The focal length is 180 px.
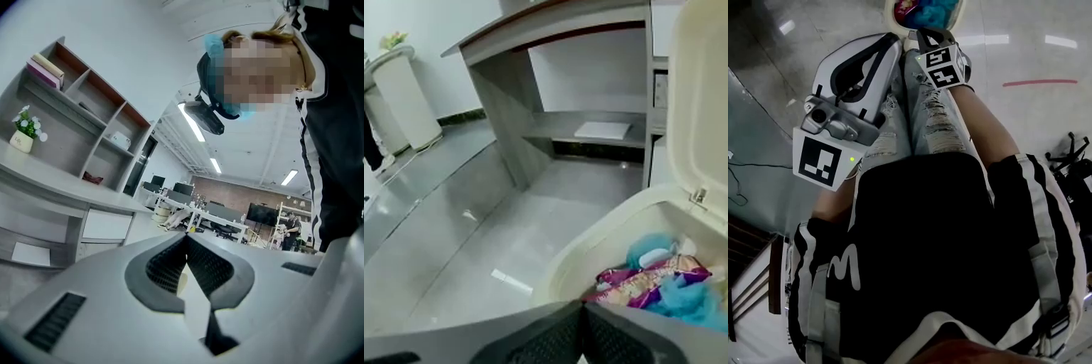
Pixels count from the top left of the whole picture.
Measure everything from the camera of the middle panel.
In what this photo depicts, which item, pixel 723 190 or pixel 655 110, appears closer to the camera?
pixel 723 190

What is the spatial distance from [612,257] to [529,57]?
964mm

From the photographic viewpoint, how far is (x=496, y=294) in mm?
597

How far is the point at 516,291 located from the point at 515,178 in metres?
0.562

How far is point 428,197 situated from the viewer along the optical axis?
70.5 cm

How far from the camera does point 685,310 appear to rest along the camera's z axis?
0.157 m

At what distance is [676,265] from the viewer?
8.25 inches

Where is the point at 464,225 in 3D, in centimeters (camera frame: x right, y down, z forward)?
(-38.8, 18.9, 84.5)

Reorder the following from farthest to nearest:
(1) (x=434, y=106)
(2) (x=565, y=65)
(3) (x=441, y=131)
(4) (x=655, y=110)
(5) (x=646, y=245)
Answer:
(1) (x=434, y=106) → (3) (x=441, y=131) → (2) (x=565, y=65) → (4) (x=655, y=110) → (5) (x=646, y=245)

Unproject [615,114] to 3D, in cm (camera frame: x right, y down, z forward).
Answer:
(27.8, -28.8, 72.5)

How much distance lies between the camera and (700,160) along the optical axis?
182mm

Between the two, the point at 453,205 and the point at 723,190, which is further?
the point at 453,205

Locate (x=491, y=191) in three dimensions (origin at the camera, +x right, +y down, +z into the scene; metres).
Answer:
(-0.275, 0.046, 0.955)

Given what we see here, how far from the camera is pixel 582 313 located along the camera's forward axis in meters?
0.087

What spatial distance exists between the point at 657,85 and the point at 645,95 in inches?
16.44

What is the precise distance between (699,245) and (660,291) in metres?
0.107

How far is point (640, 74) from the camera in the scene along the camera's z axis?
0.684 m

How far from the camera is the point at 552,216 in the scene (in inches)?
32.53

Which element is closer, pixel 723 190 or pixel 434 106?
pixel 723 190

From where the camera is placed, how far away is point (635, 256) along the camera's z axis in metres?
0.283

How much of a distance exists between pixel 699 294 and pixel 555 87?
40.98 inches

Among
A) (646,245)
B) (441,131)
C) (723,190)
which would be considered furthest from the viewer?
(441,131)

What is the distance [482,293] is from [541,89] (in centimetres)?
102.4
